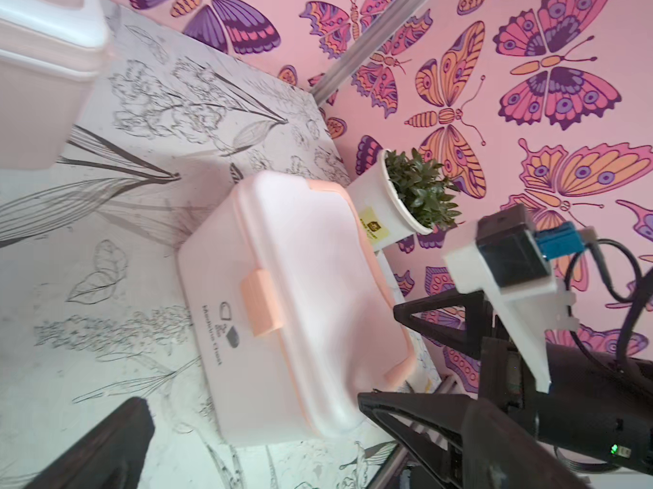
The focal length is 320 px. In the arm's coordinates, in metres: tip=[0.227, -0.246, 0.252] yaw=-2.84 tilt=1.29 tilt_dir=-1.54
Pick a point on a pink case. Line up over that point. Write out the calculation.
Pink case: pixel (303, 341)
Going straight down, the gripper lands at: (75, 482)
Gap right in the image ≈ 0.082 m
Gap up in the image ≈ 0.076 m
Image right, in the arm's axes = (cos(yaw), sin(yaw)) = (cos(-2.84), sin(-2.84)) = (-0.955, -0.297)
Image up, in the arm's axes = (-sin(yaw), cos(yaw)) = (0.297, -0.955)
Move = gap right * image right + gap up * image up = 0.082 * (-0.955, -0.297) + 0.076 * (0.297, -0.955) = (-0.056, -0.097) m
New position = tip + move = (0.227, -0.246) + (-0.056, -0.097) = (0.171, -0.343) m
Distance to move = sqrt((-0.056)^2 + (-0.097)^2) = 0.112 m
Lined up already (within 0.02 m)? 0.112 >= 0.02, so no
